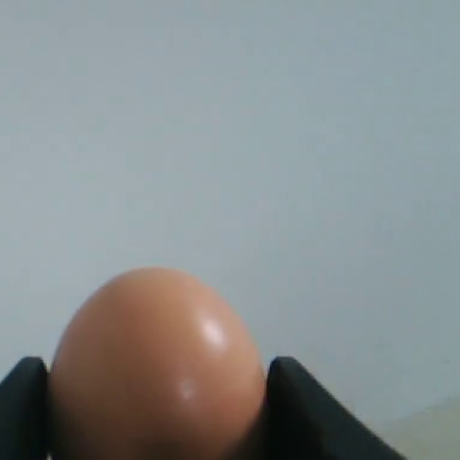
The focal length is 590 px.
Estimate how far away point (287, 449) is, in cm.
10.3
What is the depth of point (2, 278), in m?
0.414
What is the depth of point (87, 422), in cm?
9.5
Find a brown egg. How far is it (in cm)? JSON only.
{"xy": [157, 375], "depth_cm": 9.1}
